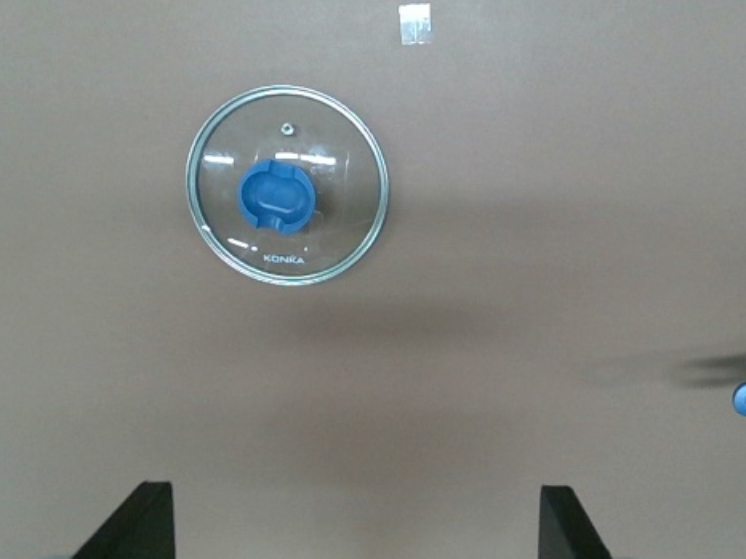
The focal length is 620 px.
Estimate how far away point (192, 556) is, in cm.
63.3
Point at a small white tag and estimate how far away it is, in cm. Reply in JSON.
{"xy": [418, 26], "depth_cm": 50.1}
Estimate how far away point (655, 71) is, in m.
0.511
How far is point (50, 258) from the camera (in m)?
0.550
